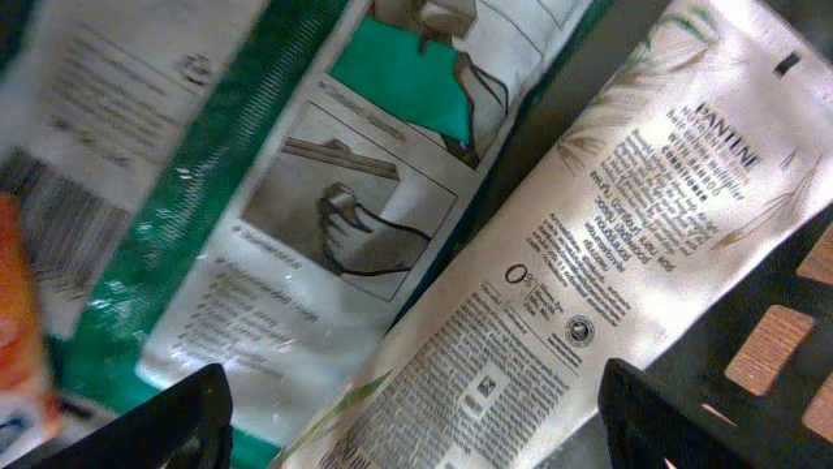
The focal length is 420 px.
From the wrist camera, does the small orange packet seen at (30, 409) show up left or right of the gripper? Left, as far as I can tell.
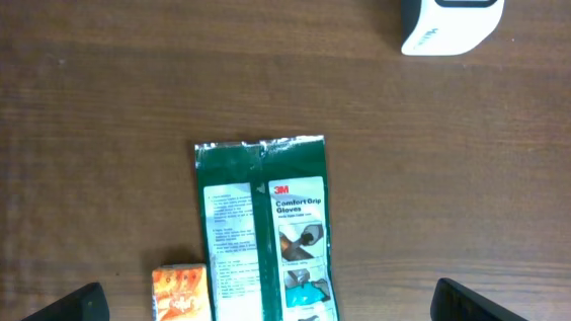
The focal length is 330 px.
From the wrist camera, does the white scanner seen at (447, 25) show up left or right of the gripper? Right, as far as I can tell.
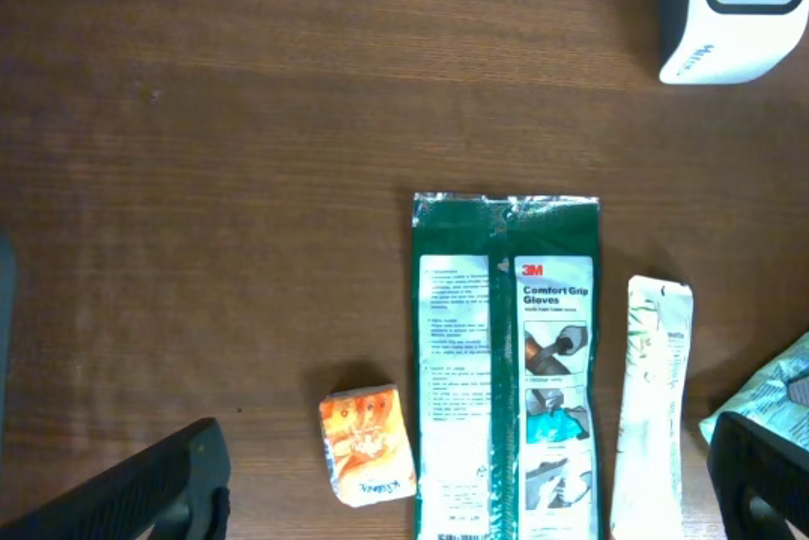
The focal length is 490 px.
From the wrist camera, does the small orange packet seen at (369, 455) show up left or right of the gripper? Left, as far as I can tell.
